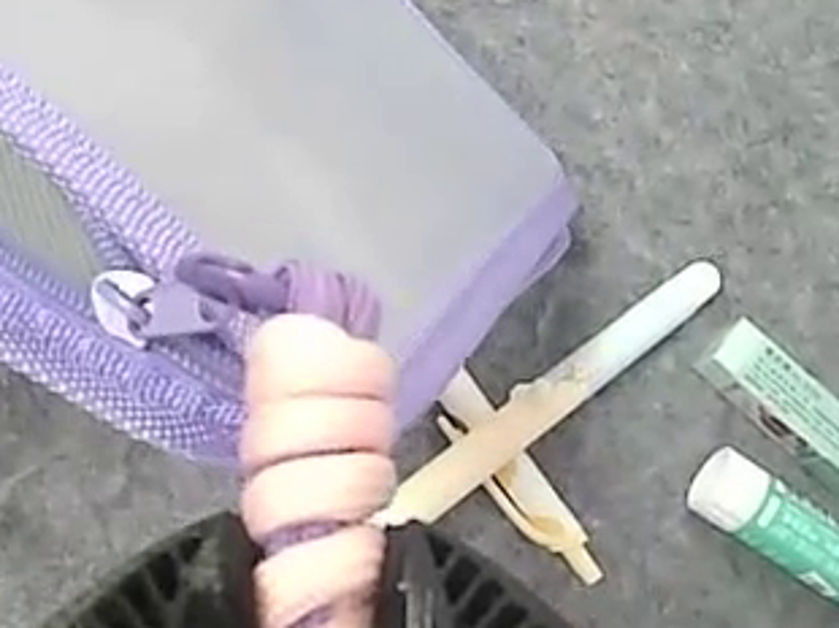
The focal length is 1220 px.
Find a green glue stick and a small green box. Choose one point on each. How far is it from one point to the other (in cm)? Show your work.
Green glue stick: pixel (834, 558), depth ≈ 32.3 cm
Small green box: pixel (802, 410), depth ≈ 33.7 cm
Gap across the image ≈ 3.9 cm
Depth gap = 33.7 − 32.3 = 1.4 cm
Distance = √(gap across the image² + depth gap²) = √(3.9² + 1.4²) = 4.1 cm
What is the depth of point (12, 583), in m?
0.291
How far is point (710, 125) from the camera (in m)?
0.374
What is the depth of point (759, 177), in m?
0.373
